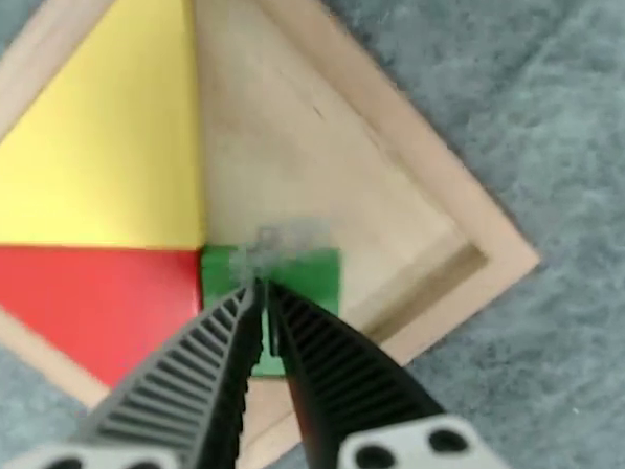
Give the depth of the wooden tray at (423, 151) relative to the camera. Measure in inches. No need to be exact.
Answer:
About 4 in.
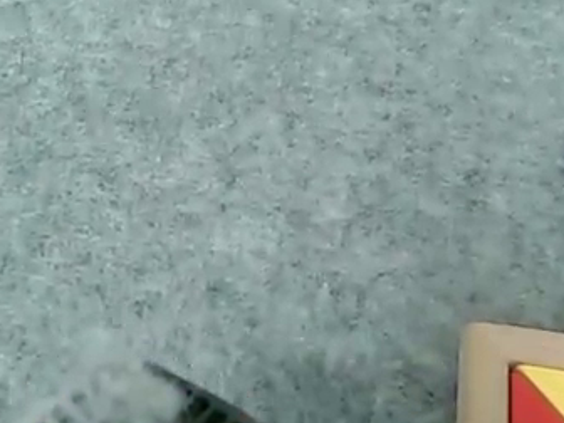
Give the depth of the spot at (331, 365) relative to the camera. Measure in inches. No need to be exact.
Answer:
About 7 in.
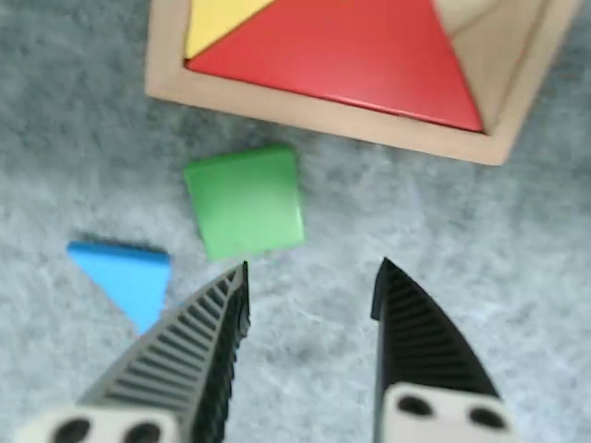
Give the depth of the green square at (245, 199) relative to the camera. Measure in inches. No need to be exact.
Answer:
About 5 in.
